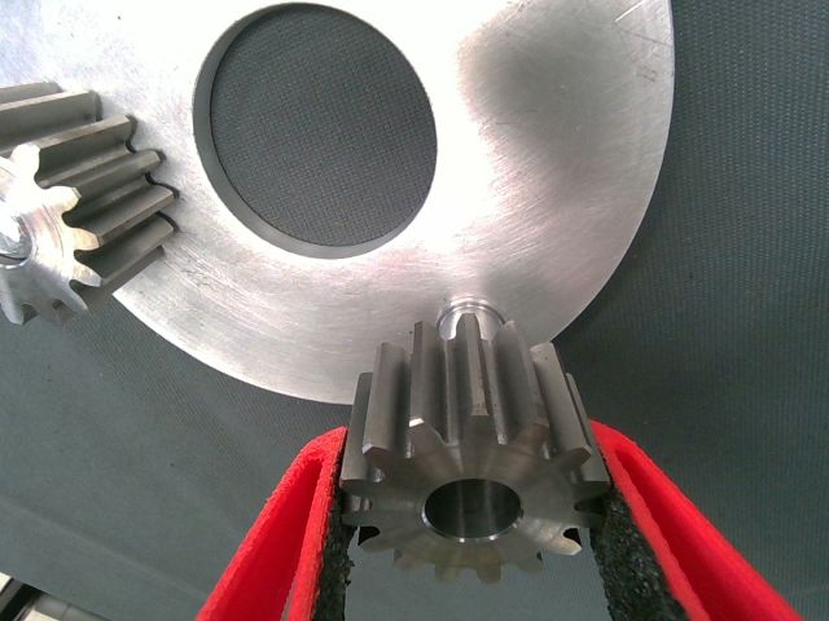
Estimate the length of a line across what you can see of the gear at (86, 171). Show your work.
True size ~ 4.2 cm
Edges: (86, 92), (86, 311)
Apparent size = 311 - 92 = 219 px
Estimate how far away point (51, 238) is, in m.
0.084
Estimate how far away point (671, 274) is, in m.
0.112
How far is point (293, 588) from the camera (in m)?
0.062
